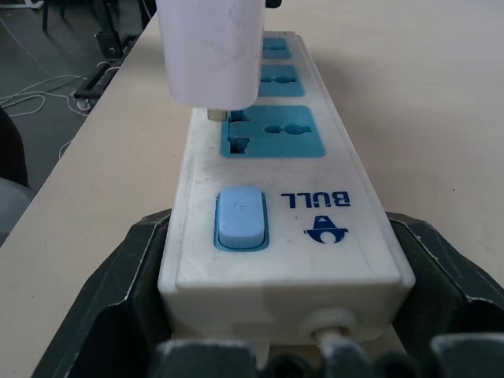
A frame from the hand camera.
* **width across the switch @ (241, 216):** 1 cm.
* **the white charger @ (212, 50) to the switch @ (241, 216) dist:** 4 cm.
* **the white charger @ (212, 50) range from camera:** 6 cm.
